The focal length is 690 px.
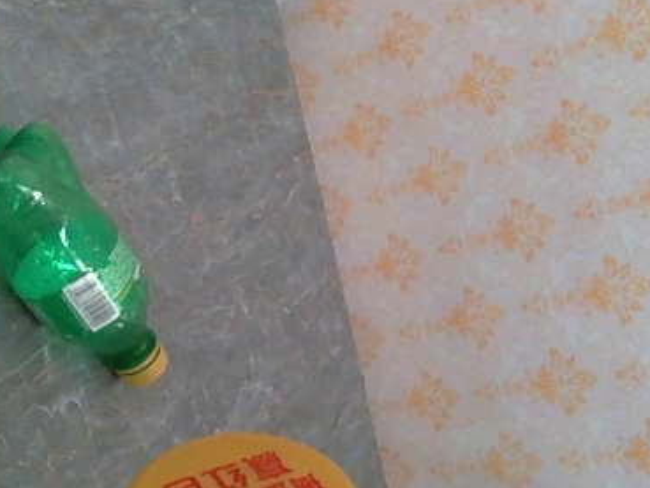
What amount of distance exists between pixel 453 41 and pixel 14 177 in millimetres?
501

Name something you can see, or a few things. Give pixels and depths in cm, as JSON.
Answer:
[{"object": "loose green bottle", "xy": [55, 247], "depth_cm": 31.3}]

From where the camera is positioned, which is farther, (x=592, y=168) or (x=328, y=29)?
(x=328, y=29)

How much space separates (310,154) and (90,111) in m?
0.29

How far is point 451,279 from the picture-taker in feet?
2.28

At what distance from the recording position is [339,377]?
62.5 cm

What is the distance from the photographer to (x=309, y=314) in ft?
2.00

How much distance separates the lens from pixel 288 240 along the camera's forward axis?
60.9 cm

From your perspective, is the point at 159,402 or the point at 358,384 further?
the point at 358,384

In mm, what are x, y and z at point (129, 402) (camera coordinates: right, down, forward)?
(-117, 95, 400)

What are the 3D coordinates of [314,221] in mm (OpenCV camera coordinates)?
(-11, -21, 660)

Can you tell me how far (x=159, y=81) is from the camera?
50.9cm

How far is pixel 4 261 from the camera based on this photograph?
321mm

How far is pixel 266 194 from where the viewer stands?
0.60m

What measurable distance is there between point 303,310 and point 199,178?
0.506 ft

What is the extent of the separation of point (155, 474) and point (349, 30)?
2.298ft

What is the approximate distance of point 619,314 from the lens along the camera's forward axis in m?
0.63

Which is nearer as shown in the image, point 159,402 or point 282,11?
point 159,402
